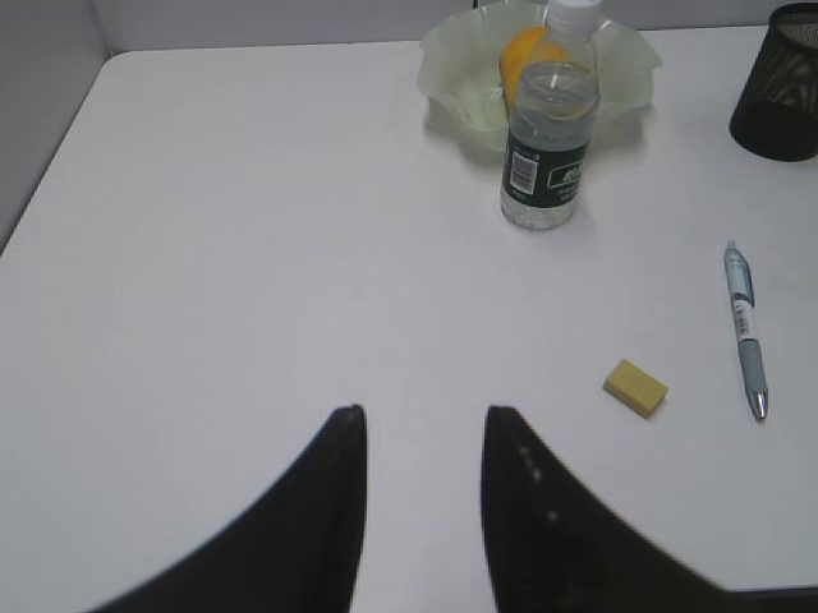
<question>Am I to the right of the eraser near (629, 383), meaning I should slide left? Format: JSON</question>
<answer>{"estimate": false}</answer>
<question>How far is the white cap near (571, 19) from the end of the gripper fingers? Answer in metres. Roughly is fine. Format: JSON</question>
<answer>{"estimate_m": 0.34}</answer>
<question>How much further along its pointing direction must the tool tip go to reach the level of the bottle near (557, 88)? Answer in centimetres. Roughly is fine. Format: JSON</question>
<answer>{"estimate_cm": 33}</answer>
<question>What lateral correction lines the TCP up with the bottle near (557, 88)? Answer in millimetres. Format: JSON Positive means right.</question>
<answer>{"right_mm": 92}</answer>
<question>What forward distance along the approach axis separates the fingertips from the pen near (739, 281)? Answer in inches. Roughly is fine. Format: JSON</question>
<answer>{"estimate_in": 12}</answer>
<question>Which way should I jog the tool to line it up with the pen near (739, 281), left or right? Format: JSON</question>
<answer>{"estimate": "right"}</answer>
